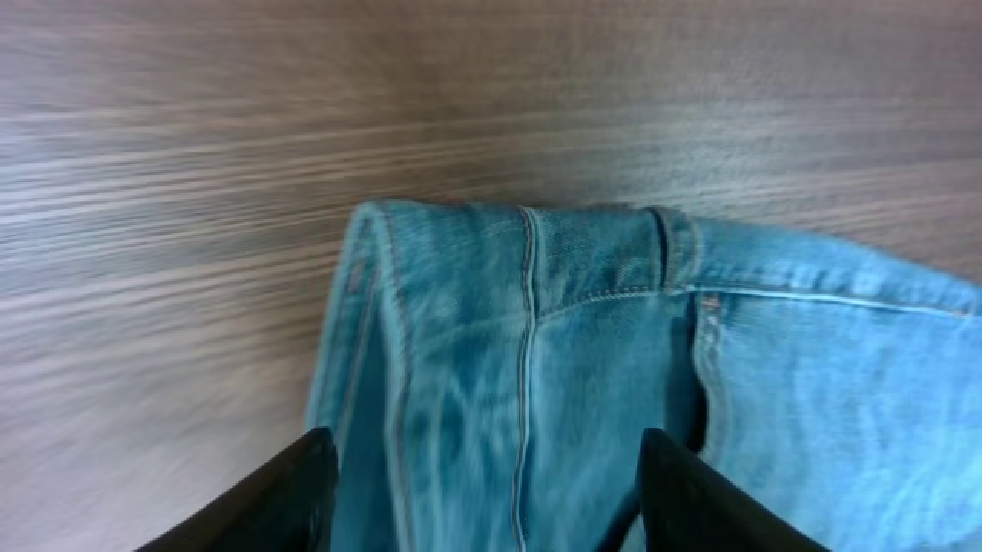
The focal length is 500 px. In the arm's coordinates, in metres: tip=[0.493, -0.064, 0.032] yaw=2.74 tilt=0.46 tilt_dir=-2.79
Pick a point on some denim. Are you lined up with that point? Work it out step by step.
Denim: pixel (537, 328)
Where the gripper would land: (443, 393)
Gap right in the picture ≈ 0.026 m
Gap up in the picture ≈ 0.014 m
Picture right, in the arm's axes = (cos(yaw), sin(yaw)) = (cos(2.74), sin(2.74)) = (-0.920, 0.391)
Picture up, in the arm's axes = (-sin(yaw), cos(yaw)) = (-0.391, -0.920)
Move = gap right × picture right + gap up × picture up = 0.026 × (-0.920, 0.391) + 0.014 × (-0.391, -0.920) = (-0.029, -0.003) m
Target = tip + move = (0.493, -0.064) + (-0.029, -0.003) = (0.464, -0.067) m
Length of the move = √((-0.029)² + (-0.003)²) = 0.029 m
Lined up (within 0.02 m)? 0.029 ≥ 0.02, so no
